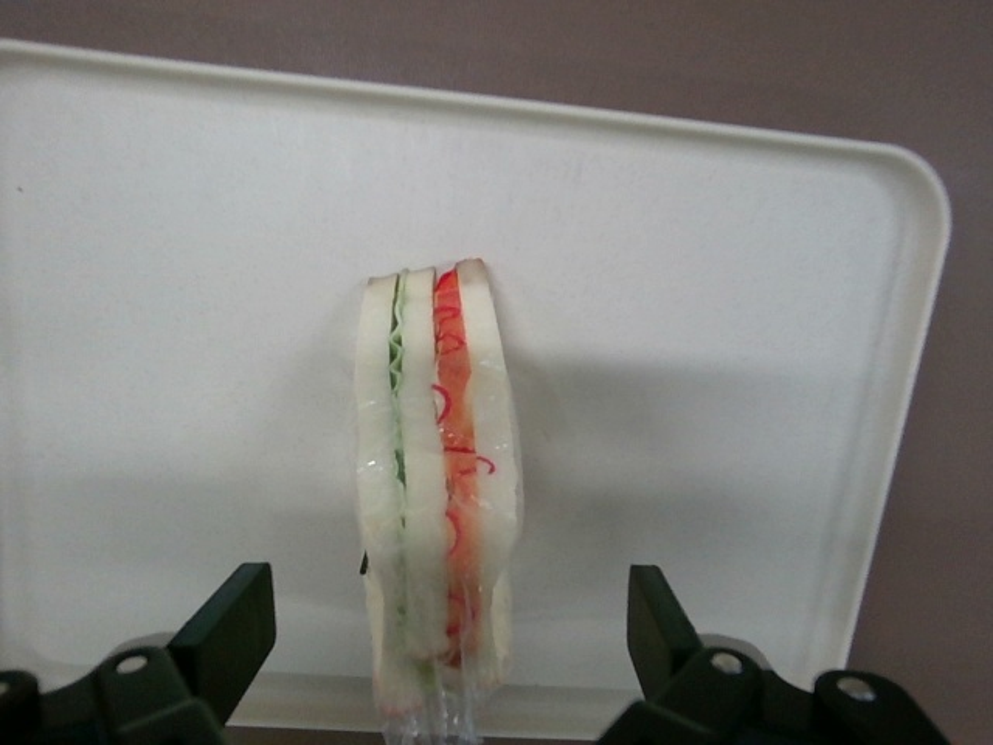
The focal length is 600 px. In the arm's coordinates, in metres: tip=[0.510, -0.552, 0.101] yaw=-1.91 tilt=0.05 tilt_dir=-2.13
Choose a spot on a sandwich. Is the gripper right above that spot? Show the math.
Sandwich: at (436, 497)
Where the gripper would land: (456, 547)
Gap right in the image: about -0.006 m
Gap up in the image: about 0.014 m
Image right, in the arm's axes = (cos(yaw), sin(yaw)) = (cos(-1.91), sin(-1.91)) = (-0.333, -0.943)
Image up, in the arm's axes = (-sin(yaw), cos(yaw)) = (0.943, -0.333)
Move = gap right * image right + gap up * image up = -0.006 * (-0.333, -0.943) + 0.014 * (0.943, -0.333) = (0.015, 0.001) m
Target = tip + move = (0.510, -0.552) + (0.015, 0.001) = (0.525, -0.551) m
Distance to move = sqrt(0.015^2 + 0.001^2) = 0.015 m
Lined up (within 0.02 m)? 0.015 < 0.02, so yes
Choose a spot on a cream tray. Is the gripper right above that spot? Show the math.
Cream tray: at (188, 311)
Where the gripper would land: (456, 547)
Gap right in the image: about -0.104 m
Gap up in the image: about 0.066 m
Image right, in the arm's axes = (cos(yaw), sin(yaw)) = (cos(-1.91), sin(-1.91)) = (-0.333, -0.943)
Image up, in the arm's axes = (-sin(yaw), cos(yaw)) = (0.943, -0.333)
Move = gap right * image right + gap up * image up = -0.104 * (-0.333, -0.943) + 0.066 * (0.943, -0.333) = (0.097, 0.076) m
Target = tip + move = (0.510, -0.552) + (0.097, 0.076) = (0.607, -0.476) m
Distance to move = sqrt(0.097^2 + 0.076^2) = 0.123 m
Lined up (within 0.02 m)? 0.123 >= 0.02, so no
